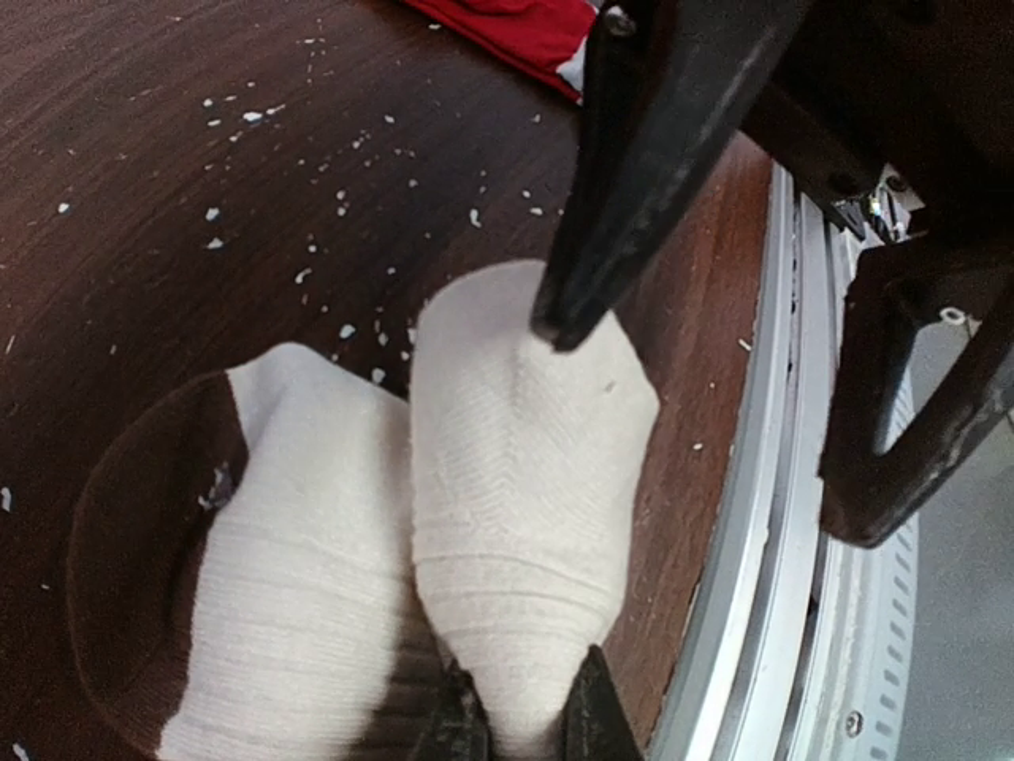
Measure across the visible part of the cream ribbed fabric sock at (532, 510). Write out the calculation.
Real size ≈ 3.8 cm
Endpoints: (414, 510), (631, 510)
Apparent size = 631 - 414 = 217 px
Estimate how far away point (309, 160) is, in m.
0.133
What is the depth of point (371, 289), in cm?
12.8
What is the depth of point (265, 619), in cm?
6.8
